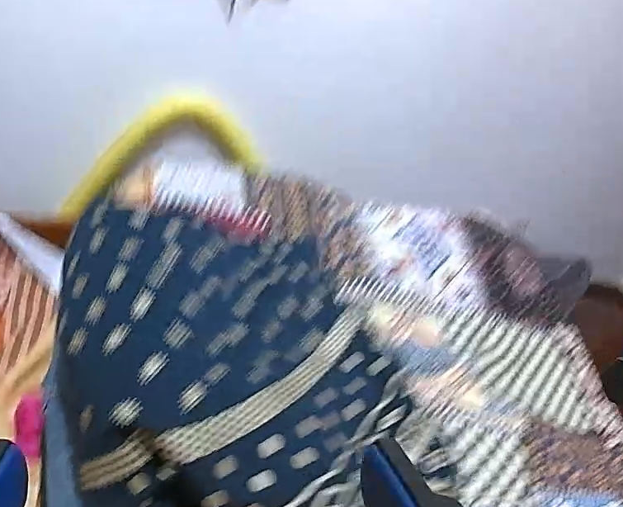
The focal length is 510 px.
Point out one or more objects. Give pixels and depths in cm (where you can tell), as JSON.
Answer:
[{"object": "yellow hoop", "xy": [161, 121]}, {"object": "navy blue garment", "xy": [200, 376], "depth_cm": 23.7}]

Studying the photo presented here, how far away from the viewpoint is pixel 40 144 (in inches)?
50.47

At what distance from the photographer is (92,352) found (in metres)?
0.235

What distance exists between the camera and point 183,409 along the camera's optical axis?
22.4 centimetres

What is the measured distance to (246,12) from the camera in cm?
123.7

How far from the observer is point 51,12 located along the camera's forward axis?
1.096m

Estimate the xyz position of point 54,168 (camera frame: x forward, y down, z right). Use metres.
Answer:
(1.337, -0.266, -0.734)

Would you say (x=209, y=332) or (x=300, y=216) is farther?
(x=300, y=216)

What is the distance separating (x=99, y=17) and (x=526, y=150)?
1406 mm

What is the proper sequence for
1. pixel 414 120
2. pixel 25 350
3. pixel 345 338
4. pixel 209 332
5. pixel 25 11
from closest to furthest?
pixel 209 332 < pixel 345 338 < pixel 25 350 < pixel 25 11 < pixel 414 120

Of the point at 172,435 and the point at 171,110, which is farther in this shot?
the point at 171,110

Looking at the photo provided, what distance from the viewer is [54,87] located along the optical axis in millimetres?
1210

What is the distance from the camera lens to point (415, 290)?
720 millimetres

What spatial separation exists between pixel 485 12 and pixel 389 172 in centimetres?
61.0

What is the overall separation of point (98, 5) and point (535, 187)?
155.0 centimetres

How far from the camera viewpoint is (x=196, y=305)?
26.5cm

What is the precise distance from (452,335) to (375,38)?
0.973 meters

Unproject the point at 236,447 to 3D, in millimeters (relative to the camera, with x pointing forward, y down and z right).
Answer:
(224, 91, -33)
